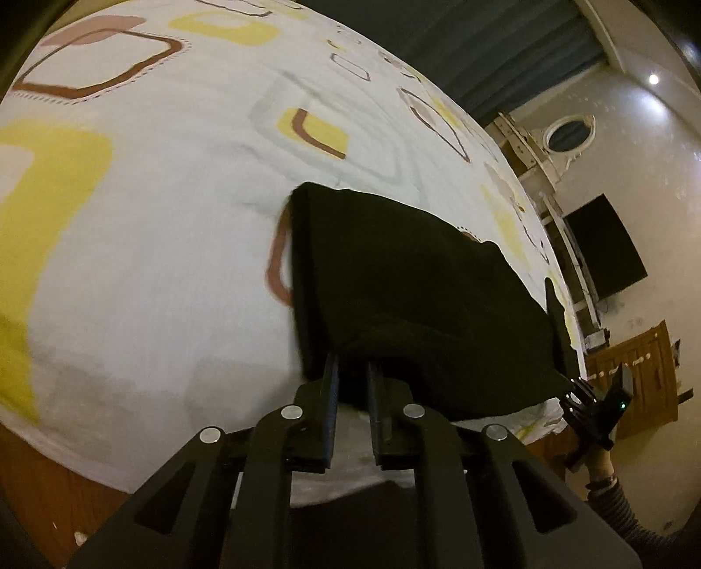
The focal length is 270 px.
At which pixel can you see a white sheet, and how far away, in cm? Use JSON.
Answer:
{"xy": [175, 218], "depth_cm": 12.9}

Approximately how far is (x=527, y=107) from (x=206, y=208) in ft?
12.385

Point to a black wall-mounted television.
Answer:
(606, 247)

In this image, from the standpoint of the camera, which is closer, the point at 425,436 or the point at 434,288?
the point at 425,436

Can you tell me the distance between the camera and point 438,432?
0.220 ft

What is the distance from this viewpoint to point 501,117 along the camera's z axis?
7.395 feet

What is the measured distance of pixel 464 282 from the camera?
0.254 meters

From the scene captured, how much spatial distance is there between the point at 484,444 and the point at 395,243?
6.75 inches

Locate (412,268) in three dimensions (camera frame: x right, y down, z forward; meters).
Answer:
(0.047, -0.020, 0.211)

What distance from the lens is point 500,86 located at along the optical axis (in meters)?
2.018

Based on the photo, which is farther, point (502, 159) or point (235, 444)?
point (502, 159)

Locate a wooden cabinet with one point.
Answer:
(644, 372)

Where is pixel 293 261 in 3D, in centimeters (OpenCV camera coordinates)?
(-3.8, -2.0, 16.9)

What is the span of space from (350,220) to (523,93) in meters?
3.569

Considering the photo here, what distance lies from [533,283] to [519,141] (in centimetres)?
249.1

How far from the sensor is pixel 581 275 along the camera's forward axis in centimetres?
143.3

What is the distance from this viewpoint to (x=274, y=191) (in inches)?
7.19

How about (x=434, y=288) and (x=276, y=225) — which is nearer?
(x=276, y=225)

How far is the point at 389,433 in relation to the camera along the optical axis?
7.1 centimetres

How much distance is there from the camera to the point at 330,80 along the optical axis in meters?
0.338
